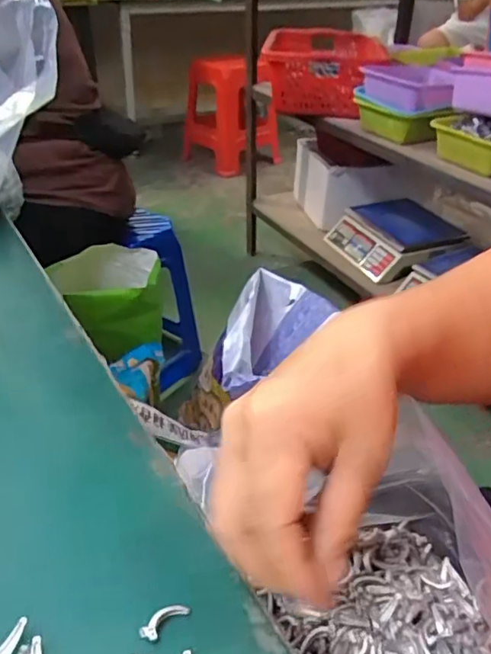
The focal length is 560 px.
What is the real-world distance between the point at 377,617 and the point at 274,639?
7.4 cm

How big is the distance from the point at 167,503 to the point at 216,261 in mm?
1595

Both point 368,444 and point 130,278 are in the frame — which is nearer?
point 368,444

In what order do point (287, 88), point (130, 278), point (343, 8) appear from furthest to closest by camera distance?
point (343, 8) → point (287, 88) → point (130, 278)

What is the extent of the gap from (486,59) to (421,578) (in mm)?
962

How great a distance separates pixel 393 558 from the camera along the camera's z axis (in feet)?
1.06

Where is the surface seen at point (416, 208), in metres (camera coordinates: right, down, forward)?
(0.481, -0.333, 1.562)

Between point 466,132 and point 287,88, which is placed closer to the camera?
point 466,132

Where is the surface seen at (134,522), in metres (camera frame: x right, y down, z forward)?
(-0.054, 0.094, 0.277)

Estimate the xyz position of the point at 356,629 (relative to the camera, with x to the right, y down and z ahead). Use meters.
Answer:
(0.054, 0.147, 0.279)

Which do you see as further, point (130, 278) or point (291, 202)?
point (291, 202)

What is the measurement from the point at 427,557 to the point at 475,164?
875 mm

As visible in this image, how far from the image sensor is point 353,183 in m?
1.54

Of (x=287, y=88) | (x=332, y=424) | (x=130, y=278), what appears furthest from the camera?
(x=287, y=88)

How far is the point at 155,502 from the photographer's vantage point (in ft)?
0.94

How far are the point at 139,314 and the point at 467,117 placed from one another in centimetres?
75.8

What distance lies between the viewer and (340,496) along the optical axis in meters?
0.23

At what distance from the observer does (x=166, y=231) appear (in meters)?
1.27

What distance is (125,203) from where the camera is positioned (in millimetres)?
1081

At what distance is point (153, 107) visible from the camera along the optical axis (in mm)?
2551

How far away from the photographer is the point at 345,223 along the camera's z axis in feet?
5.01

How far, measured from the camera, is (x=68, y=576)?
0.841 feet

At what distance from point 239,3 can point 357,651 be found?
2158mm
